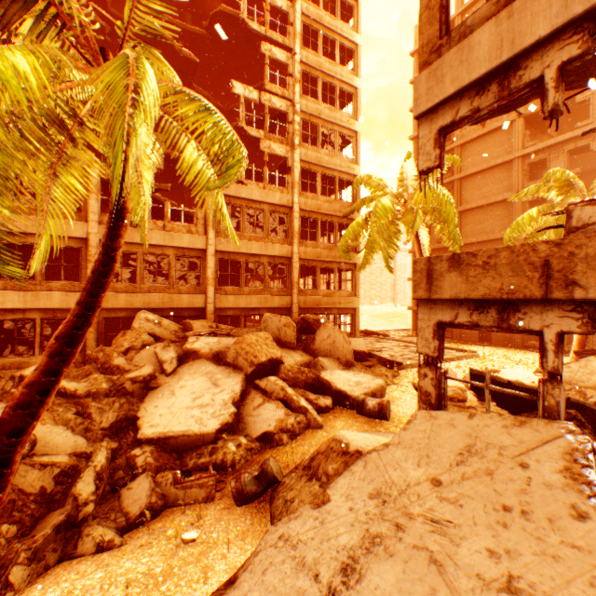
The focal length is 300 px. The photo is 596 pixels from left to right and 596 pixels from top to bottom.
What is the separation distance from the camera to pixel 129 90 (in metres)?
2.90

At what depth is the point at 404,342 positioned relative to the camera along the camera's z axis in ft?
75.7

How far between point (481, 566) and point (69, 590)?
16.0 ft

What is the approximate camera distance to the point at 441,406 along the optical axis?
4.62 metres

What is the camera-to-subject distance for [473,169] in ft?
87.2

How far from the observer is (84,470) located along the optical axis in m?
5.38

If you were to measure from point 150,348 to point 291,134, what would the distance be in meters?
14.5

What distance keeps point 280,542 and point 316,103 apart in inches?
858

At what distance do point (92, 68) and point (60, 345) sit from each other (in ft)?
11.9

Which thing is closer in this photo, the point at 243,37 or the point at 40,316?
the point at 40,316

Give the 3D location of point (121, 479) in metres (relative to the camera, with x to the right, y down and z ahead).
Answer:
(-3.75, 3.85, 6.33)

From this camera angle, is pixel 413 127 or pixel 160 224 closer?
pixel 160 224

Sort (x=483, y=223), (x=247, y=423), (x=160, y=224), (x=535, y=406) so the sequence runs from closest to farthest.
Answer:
(x=535, y=406) < (x=247, y=423) < (x=160, y=224) < (x=483, y=223)

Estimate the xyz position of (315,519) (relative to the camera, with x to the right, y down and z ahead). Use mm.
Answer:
(149, 1912, 2576)

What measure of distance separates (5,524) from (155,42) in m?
22.6

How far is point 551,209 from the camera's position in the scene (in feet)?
51.9

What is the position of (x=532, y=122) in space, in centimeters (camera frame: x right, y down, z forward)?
(1903, -1427, 2422)

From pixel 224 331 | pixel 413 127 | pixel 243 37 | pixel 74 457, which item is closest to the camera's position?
pixel 74 457

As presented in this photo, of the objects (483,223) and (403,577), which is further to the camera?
(483,223)

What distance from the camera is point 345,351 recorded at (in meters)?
12.4

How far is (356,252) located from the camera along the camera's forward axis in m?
20.3

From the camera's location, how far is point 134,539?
4906mm

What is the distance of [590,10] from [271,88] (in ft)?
57.6
